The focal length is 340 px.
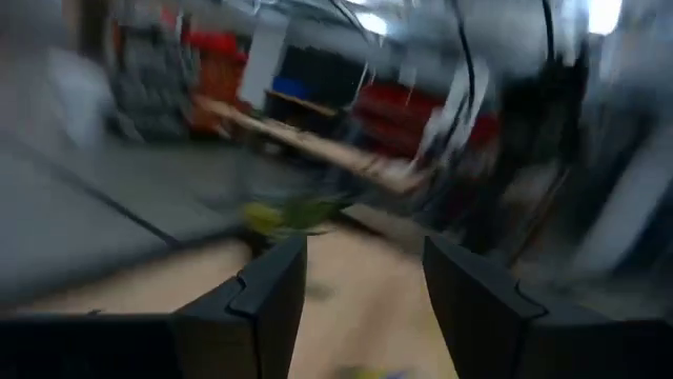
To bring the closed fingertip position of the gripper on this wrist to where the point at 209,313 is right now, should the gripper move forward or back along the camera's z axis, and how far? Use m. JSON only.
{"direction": "back", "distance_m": 0.050}

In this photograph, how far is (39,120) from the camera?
3029 millimetres

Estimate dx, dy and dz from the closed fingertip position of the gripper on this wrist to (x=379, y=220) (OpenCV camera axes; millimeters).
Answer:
(95, 52, 782)

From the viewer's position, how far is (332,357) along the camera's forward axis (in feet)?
1.244

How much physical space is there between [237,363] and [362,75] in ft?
11.041

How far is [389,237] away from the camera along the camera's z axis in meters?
0.812

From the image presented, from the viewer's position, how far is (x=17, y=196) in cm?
203.7

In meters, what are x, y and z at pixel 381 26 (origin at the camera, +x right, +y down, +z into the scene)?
(0.391, -1.528, 3.117)

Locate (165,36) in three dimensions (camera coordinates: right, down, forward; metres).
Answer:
(-1.727, -1.564, 3.368)

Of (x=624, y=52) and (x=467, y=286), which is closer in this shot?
(x=467, y=286)

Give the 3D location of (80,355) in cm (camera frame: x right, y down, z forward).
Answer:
(-2.7, 1.7, 3.5)

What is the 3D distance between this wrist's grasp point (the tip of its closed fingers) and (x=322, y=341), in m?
0.328

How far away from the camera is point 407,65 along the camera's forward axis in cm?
304.0

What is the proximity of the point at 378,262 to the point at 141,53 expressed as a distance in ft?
11.966

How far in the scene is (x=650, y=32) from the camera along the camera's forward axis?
2.257 m

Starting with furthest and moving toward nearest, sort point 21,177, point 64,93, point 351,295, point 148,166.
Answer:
point 64,93
point 148,166
point 21,177
point 351,295

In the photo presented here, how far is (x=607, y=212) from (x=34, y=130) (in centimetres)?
472.5

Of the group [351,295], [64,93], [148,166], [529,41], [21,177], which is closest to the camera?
[351,295]

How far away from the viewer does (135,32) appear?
327.3cm

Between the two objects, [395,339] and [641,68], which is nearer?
[395,339]

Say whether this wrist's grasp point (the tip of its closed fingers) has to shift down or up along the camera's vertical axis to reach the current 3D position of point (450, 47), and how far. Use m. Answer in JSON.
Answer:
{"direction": "up", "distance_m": 1.252}

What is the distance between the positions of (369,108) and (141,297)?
3.004 metres

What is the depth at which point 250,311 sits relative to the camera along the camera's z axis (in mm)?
60

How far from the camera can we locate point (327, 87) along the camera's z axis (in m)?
3.349

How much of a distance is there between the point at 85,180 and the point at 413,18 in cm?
291.1

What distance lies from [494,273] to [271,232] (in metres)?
0.437

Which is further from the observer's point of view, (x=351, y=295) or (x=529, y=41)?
(x=529, y=41)
